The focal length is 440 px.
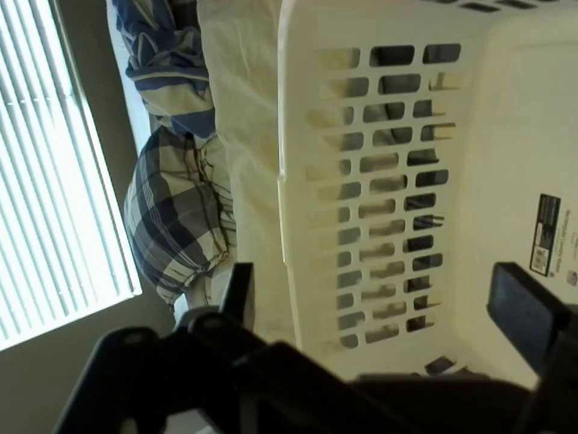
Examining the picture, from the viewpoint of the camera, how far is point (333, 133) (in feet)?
1.73

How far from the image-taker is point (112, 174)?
5.785 feet

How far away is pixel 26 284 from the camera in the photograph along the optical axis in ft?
5.57

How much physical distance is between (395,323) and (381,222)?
18.9 cm

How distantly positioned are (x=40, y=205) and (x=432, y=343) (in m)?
1.53

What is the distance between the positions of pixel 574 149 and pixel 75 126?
165.2 centimetres

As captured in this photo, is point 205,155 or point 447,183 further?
point 205,155

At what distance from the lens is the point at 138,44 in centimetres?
95.3

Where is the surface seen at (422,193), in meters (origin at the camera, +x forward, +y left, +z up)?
(0.592, -0.180, 0.031)

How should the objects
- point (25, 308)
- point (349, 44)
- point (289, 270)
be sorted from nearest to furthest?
1. point (349, 44)
2. point (289, 270)
3. point (25, 308)

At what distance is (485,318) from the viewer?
0.63 meters

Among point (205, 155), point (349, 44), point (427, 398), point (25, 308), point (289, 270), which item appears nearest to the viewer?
point (427, 398)

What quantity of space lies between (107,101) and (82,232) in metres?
0.52

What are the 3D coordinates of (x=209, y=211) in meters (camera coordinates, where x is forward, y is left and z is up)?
(1.075, 0.192, 0.012)

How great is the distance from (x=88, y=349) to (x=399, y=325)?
5.164 ft

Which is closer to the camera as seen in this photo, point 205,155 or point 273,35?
point 273,35

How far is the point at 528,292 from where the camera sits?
13.3cm

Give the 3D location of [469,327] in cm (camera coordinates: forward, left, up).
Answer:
(65.8, -27.0, -16.4)

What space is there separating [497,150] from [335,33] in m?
0.25

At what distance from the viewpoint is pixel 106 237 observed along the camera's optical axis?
1.80 meters

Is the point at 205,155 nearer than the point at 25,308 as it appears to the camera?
Yes

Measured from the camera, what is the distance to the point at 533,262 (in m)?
0.54

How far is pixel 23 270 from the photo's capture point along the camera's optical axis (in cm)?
168.3
